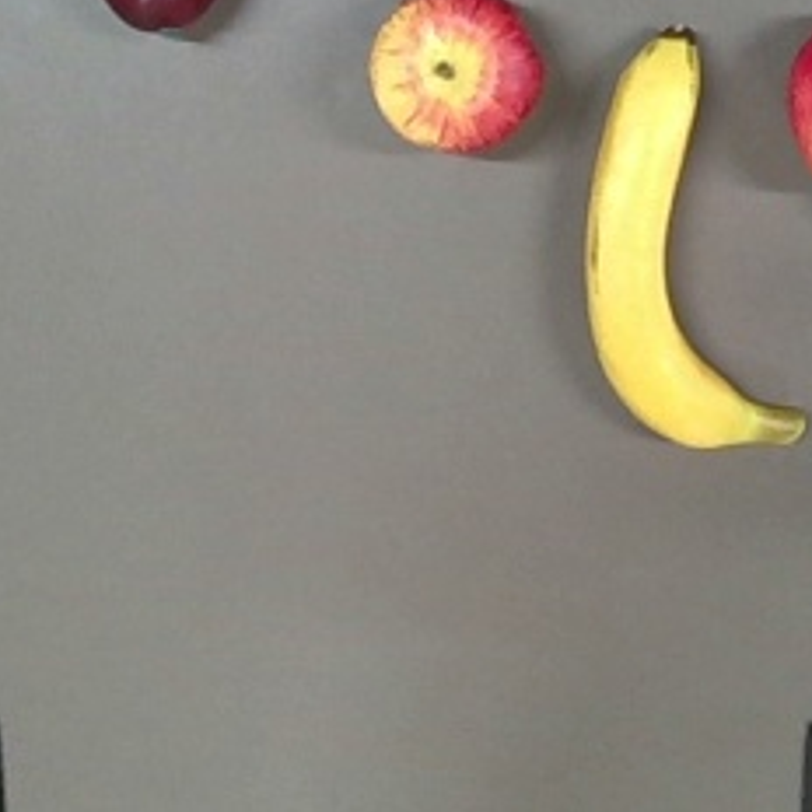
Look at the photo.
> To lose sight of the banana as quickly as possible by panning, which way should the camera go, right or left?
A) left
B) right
A) left
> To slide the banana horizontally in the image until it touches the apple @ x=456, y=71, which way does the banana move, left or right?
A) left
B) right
A) left
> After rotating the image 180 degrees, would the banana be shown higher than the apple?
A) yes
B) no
A) yes
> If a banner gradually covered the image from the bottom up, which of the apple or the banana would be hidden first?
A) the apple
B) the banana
B) the banana
